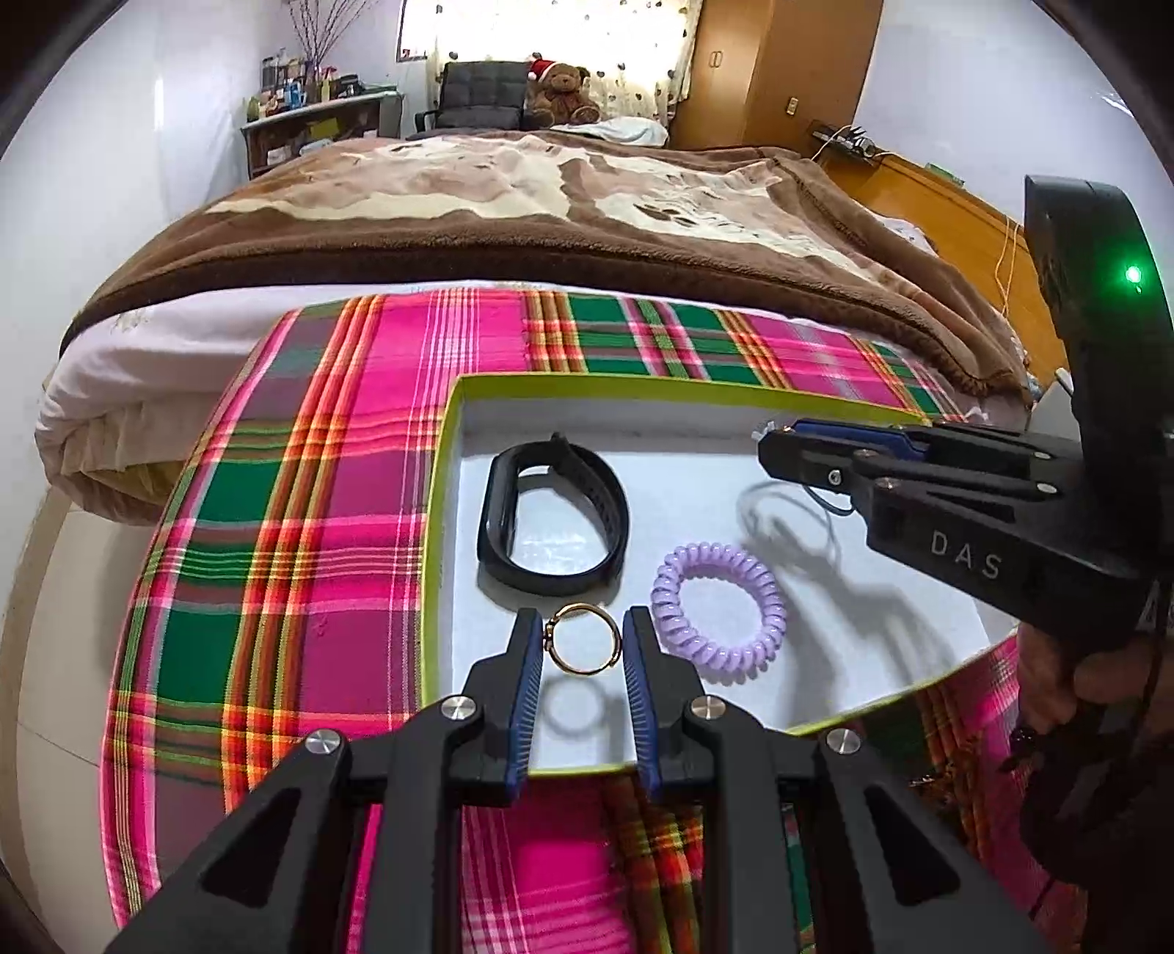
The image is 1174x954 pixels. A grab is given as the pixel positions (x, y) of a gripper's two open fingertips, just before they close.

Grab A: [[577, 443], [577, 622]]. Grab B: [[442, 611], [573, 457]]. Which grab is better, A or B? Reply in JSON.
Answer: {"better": "A", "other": "blocked"}

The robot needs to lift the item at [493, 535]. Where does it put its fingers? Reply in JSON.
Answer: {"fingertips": [[511, 443], [521, 634]]}

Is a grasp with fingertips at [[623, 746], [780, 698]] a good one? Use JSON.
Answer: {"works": false, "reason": "misses"}

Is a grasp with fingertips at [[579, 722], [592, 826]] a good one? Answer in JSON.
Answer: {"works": true}

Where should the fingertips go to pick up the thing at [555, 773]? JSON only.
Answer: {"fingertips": [[564, 735], [571, 816]]}

